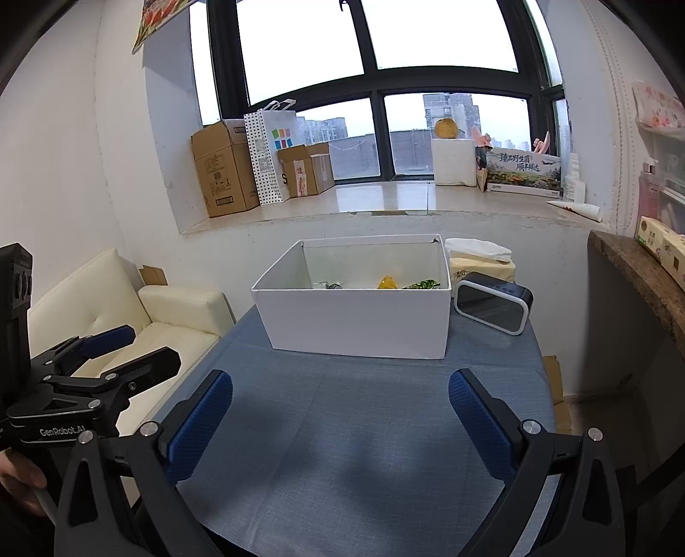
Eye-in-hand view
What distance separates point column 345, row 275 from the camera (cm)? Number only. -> 56
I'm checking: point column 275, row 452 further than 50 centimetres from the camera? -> Nope.
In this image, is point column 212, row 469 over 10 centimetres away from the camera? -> Yep.
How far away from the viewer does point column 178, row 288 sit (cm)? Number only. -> 104
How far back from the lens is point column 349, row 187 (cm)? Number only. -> 101
